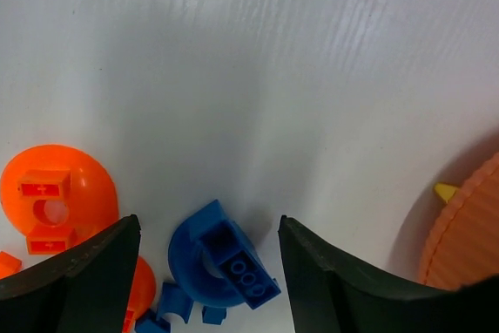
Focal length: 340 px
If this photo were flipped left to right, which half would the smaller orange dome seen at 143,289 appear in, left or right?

Right

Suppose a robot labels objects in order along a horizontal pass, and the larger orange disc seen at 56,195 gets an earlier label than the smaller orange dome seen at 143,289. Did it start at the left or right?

Left

